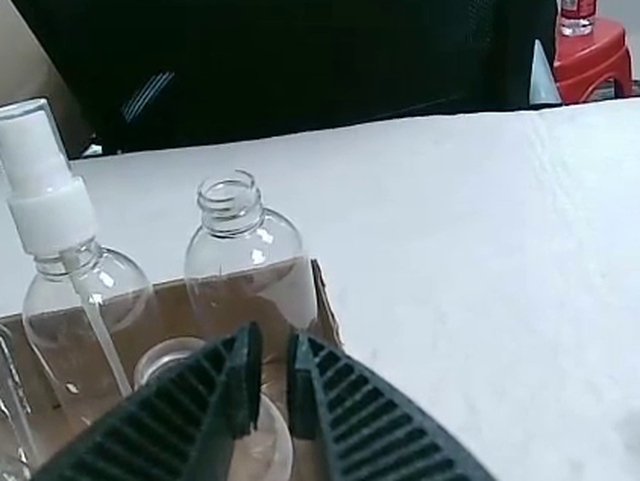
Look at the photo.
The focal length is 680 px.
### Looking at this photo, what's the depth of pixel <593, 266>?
Looks like 14 in.

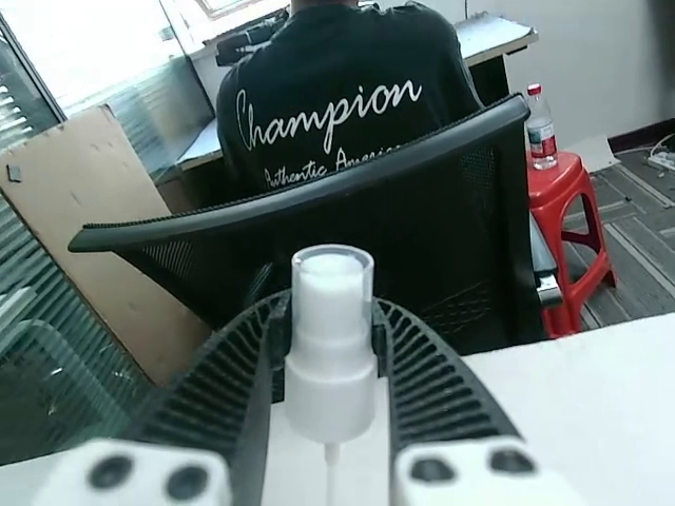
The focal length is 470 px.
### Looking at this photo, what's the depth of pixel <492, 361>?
Looks like 18 in.

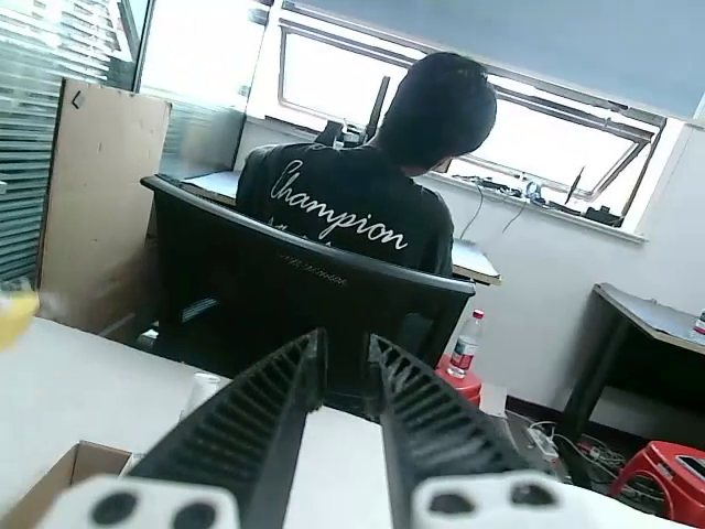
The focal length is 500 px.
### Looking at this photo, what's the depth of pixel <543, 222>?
Looks like 90 in.

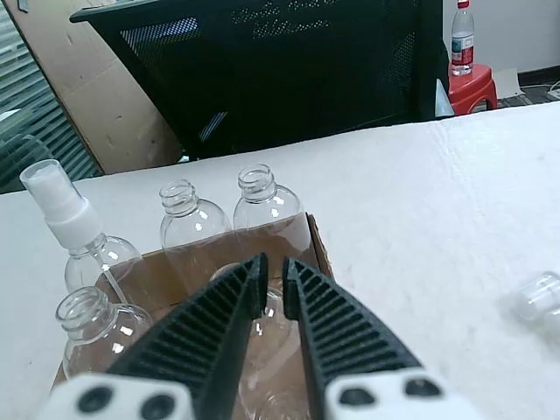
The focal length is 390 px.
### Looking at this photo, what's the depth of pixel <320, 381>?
Looks like 3 in.

